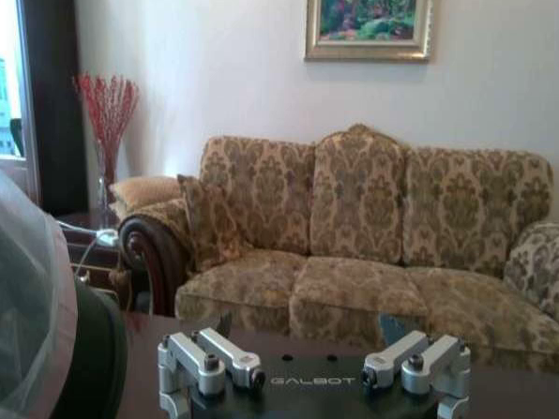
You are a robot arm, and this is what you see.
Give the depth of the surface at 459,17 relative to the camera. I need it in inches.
about 74.1 in

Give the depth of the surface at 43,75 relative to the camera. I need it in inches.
about 85.9 in

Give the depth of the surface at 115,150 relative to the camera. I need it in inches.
about 91.3 in

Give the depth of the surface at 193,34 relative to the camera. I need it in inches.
about 88.9 in

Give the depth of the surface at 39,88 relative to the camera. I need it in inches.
about 84.9 in

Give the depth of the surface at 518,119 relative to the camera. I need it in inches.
about 73.0 in

